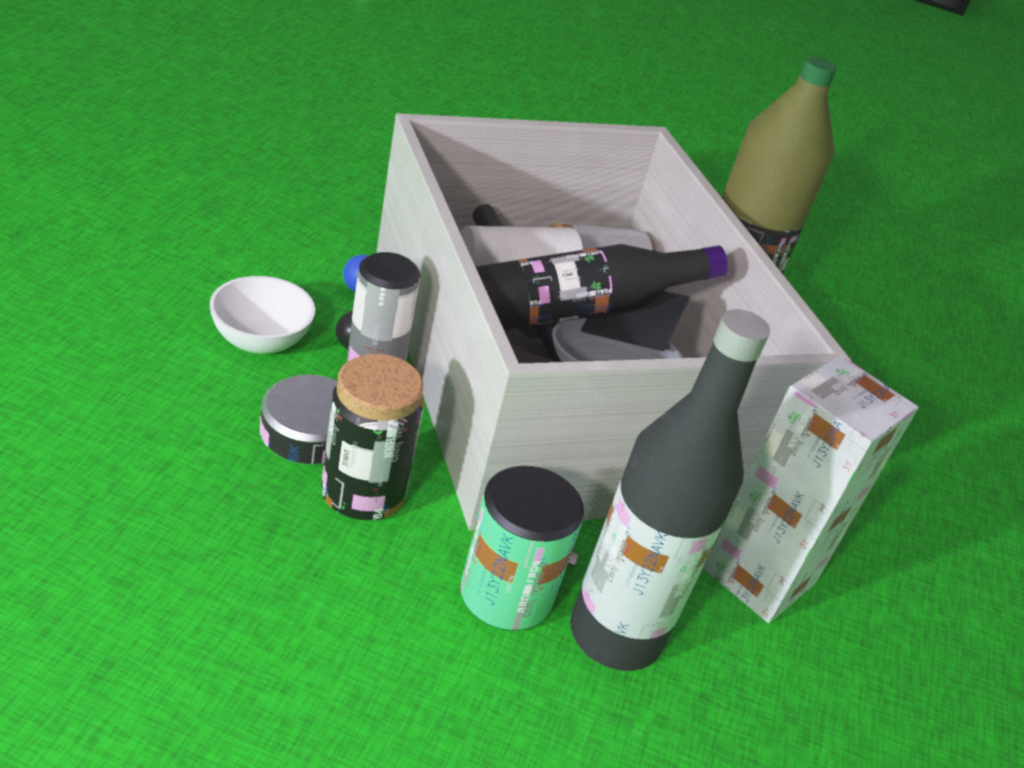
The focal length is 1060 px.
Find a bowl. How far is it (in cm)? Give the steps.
Location: (262, 313)
Edge pixels: (212, 315), (313, 315)
Size in pixels = 313 - 212 = 101 px
Physical size ~ 9.3 cm
Depth = focal length * physical size / size in pixels = 1060 * 9.3 / 101 = 97.6 cm
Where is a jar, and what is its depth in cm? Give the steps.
Location: (372, 436)
Edge pixels: (356, 518), (386, 355)
Size in pixels = sqrt((386 - 356)**2 + (518 - 355)**2) = 166 px
Physical size ~ 13.4 cm
Depth = focal length * physical size / size in pixels = 1060 * 13.4 / 166 = 85.6 cm
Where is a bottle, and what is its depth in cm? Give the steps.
Location: (591, 281)
Edge pixels: (598, 247), (608, 312)
Size in pixels = sqrt((608 - 598)**2 + (312 - 247)**2) = 66 px
Physical size ~ 5.7 cm
Depth = focal length * physical size / size in pixels = 1060 * 5.7 / 66 = 91.5 cm
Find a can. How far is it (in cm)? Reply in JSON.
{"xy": [298, 418], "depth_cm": 88.5}
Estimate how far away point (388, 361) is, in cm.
82.1
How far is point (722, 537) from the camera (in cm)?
86.5
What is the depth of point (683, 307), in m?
0.971
